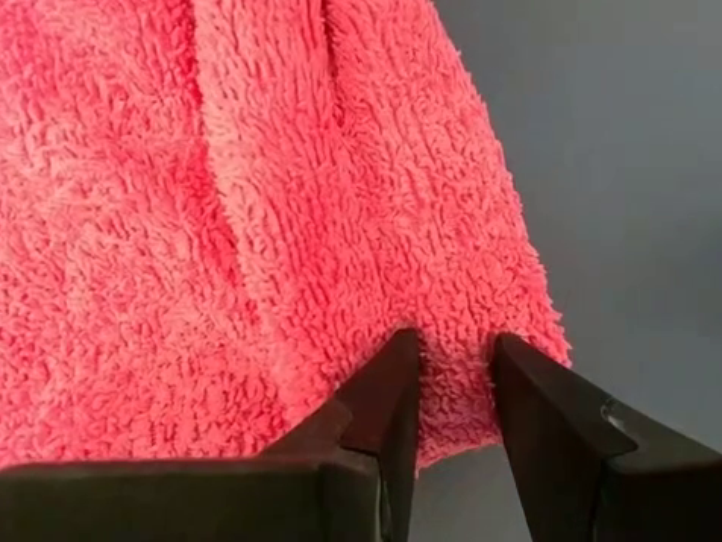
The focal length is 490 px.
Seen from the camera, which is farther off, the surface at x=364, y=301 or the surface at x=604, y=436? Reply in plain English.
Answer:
As for the surface at x=364, y=301 and the surface at x=604, y=436, the farther away is the surface at x=364, y=301.
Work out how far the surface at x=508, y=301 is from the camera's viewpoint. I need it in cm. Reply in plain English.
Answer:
Along the camera's viewing axis, the surface at x=508, y=301 is 11cm out.
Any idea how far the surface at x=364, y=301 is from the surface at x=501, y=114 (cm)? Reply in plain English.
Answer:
As the crow flies, the surface at x=364, y=301 to the surface at x=501, y=114 is 6cm.
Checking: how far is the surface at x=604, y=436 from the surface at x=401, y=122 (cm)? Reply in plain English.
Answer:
The actual distance between the surface at x=604, y=436 and the surface at x=401, y=122 is close to 8cm.
